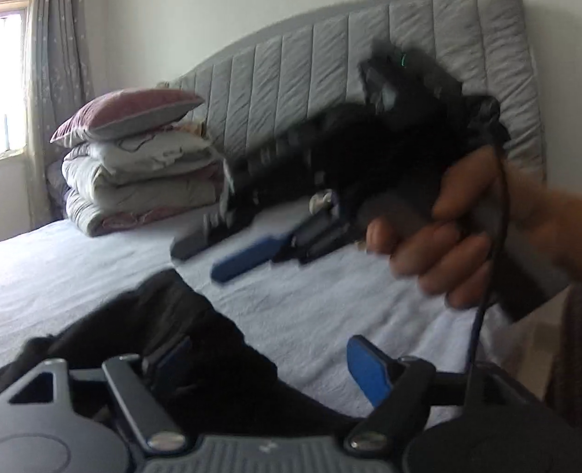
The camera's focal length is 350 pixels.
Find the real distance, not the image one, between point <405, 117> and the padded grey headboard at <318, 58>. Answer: 987 mm
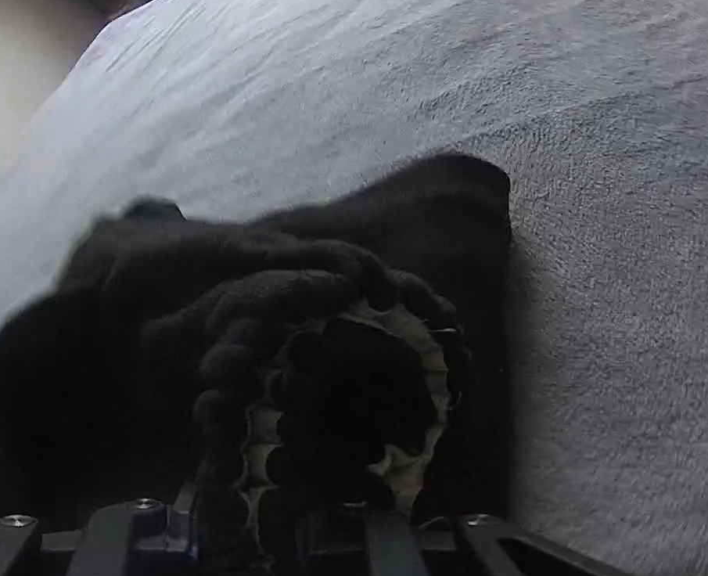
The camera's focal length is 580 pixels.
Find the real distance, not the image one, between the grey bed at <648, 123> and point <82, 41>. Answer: 2742 mm
